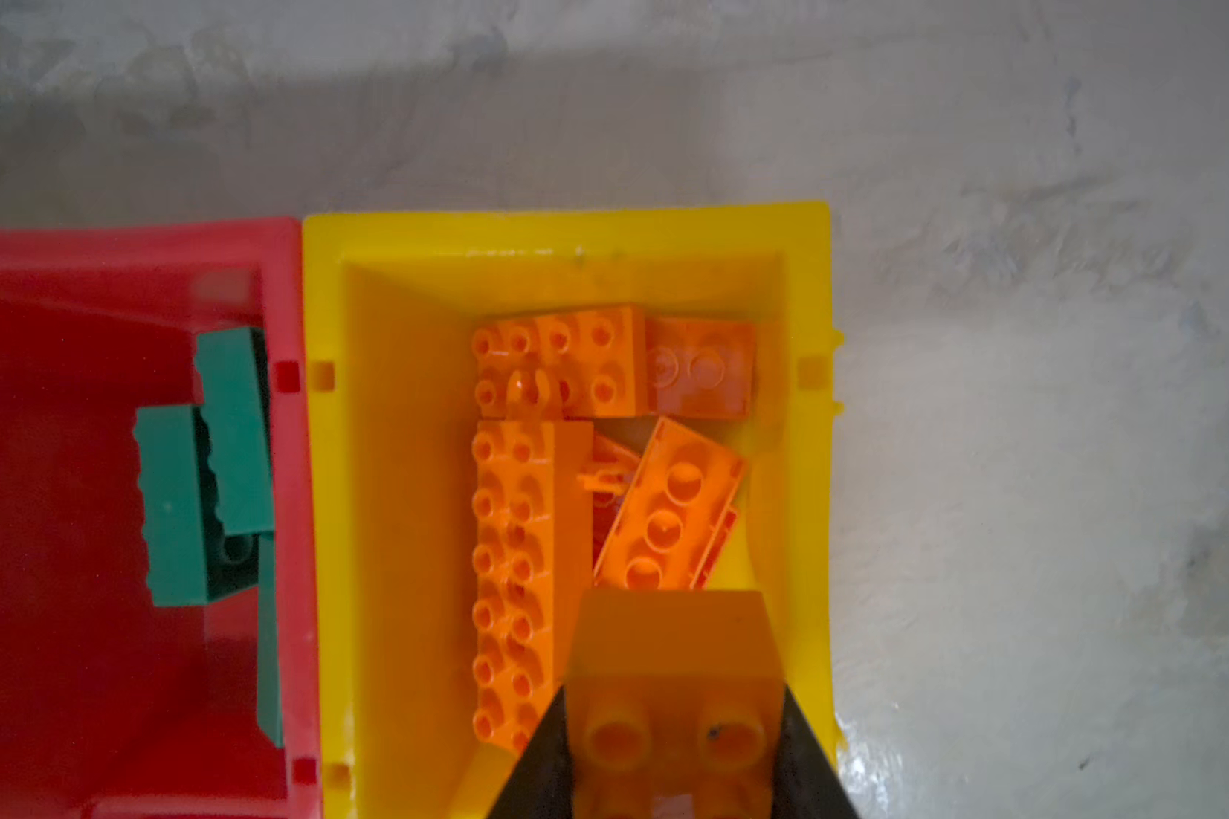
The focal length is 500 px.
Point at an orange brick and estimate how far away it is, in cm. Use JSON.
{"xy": [665, 533], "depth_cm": 16.6}
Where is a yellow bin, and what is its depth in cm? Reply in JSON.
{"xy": [407, 276], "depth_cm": 12.4}
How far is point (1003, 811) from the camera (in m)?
0.189
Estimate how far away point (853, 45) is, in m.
0.179
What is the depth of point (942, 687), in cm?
18.8
